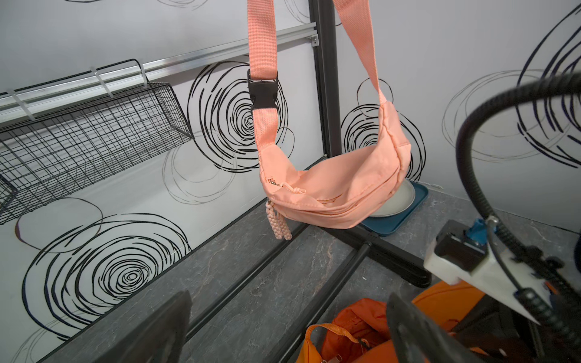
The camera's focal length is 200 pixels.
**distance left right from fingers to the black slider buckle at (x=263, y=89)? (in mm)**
38 mm left

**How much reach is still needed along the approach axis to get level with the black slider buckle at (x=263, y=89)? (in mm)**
275 mm

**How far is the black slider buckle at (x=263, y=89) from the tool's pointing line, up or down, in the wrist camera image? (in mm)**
68 mm up

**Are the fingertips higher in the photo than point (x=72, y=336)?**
yes

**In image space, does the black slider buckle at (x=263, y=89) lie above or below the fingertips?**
above

